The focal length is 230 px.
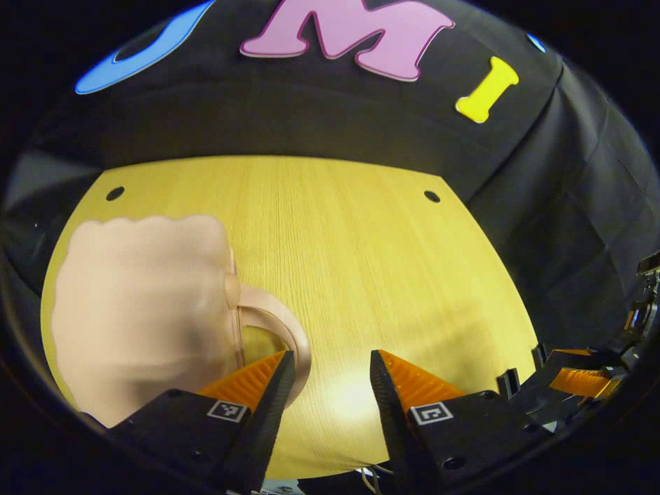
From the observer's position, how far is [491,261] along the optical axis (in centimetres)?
53.8

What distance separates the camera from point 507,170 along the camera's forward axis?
66.5cm

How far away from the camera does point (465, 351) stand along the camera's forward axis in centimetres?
35.8

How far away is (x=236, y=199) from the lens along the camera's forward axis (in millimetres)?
447

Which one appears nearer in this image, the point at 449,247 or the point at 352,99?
the point at 352,99

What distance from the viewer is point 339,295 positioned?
14.81 inches

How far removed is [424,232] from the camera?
1.741 ft

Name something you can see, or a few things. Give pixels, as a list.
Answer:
- suitcase (142, 313)

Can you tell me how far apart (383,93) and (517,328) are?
72.9cm

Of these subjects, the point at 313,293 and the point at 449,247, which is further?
the point at 449,247

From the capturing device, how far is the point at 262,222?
16.86 inches

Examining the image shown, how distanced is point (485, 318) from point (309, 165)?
2.052ft

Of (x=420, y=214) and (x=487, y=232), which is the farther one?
(x=487, y=232)

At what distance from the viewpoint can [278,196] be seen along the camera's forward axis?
478 mm

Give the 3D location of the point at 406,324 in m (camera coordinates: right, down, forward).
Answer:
(0.135, 0.155, 0.370)

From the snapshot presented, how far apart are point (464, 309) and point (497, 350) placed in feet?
0.525

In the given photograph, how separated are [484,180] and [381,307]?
0.786m

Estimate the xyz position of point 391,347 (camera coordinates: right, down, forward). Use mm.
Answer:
(101, 189, 337)
